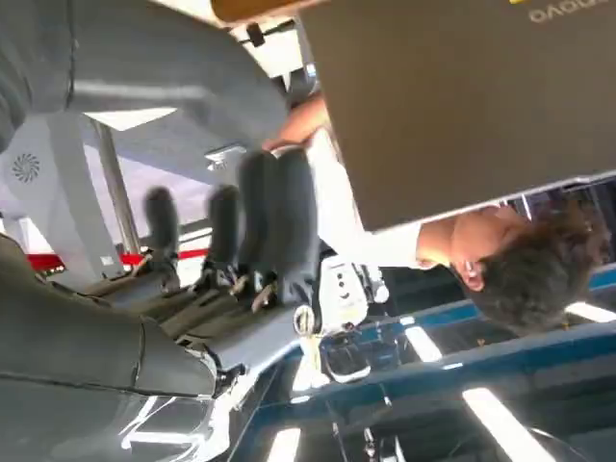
### How far away does the spot at (456, 122) sit from the point where this was shot? No need to be exact.
27cm

### Give the depth of the spot at (355, 183) relative to the camera. No need to be exact.
27cm

### Not the pixel distance, the real one: how far is the spot at (571, 350) from the spot at (366, 21)? No need to be exact.
442cm

### How long would a straight line from the spot at (456, 122) to the spot at (535, 115) be? No need to be exact.
5cm

### distance camera the spot at (366, 21)
No need to be exact.
31cm

### The spot at (571, 350) or the spot at (535, 115), farther from camera?
the spot at (571, 350)

### Tell me the distance from the viewpoint to the spot at (328, 72). No need to be exact.
30cm

### Give me the range from the camera to the spot at (570, 27). No need to be exact.
28cm

